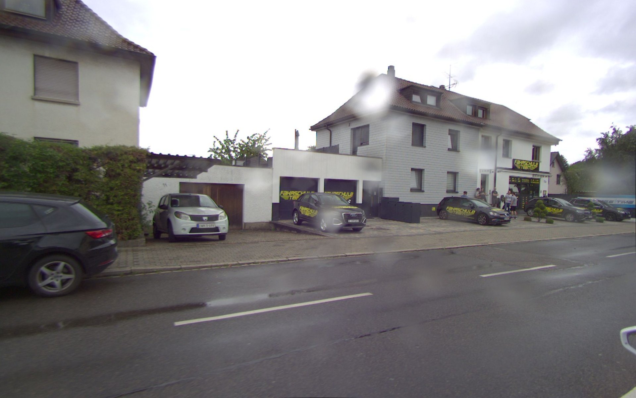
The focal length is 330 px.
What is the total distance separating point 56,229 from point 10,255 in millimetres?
686

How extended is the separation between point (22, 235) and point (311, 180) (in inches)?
555

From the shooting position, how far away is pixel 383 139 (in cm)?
1996

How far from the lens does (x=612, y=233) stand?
16.2m

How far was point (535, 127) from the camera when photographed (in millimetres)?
30196

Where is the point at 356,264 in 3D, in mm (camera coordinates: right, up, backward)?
(2202, -3647, -19616)

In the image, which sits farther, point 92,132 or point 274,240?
point 92,132

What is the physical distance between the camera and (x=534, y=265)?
779 cm

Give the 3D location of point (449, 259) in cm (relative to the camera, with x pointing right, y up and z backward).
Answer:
(323, -141, -821)

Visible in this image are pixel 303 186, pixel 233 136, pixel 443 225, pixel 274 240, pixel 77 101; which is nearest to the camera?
pixel 274 240

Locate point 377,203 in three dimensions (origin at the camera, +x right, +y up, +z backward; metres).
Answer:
(3.56, -0.11, -20.39)

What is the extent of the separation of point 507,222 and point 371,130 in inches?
373

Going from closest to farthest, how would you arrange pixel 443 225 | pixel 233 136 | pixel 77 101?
pixel 77 101 < pixel 443 225 < pixel 233 136

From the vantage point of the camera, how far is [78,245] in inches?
193

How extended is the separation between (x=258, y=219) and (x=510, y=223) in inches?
531

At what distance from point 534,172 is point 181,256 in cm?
3086

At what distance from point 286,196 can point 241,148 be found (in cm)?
1618

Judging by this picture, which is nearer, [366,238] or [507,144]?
[366,238]

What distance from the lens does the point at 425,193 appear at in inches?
860

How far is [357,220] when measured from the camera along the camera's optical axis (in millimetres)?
12923

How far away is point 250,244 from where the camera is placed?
8961 millimetres

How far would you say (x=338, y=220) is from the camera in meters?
12.5
